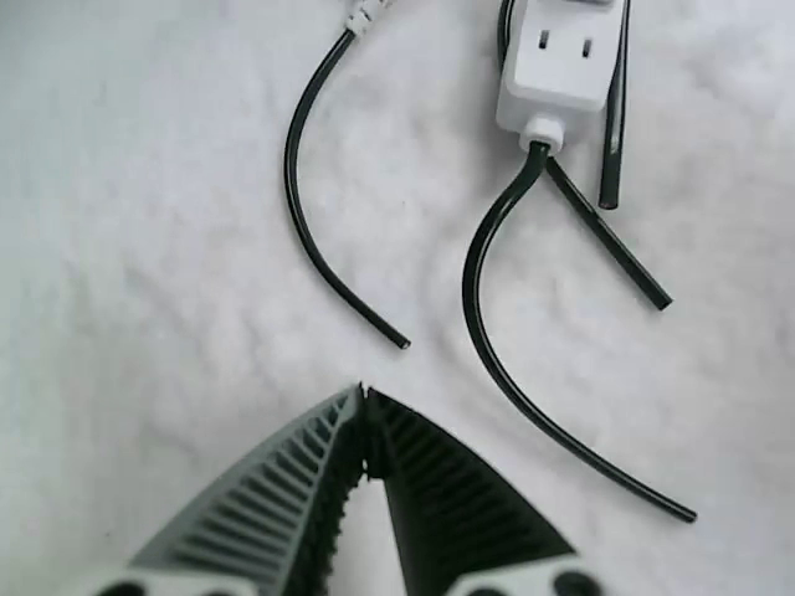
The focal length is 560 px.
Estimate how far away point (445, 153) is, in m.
0.18
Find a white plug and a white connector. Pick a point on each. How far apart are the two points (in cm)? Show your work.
White plug: pixel (564, 40), depth ~ 15.1 cm
White connector: pixel (365, 21), depth ~ 19.1 cm
Offset in the image plane ~ 6.1 cm
Depth offset = 19.1 - 15.1 = 4.0 cm
Total distance = sqrt(offset in the image plane**2 + depth offset**2) = sqrt(6.1**2 + 4.0**2) = 7.3 cm
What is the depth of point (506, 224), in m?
0.17
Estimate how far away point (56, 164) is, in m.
0.21
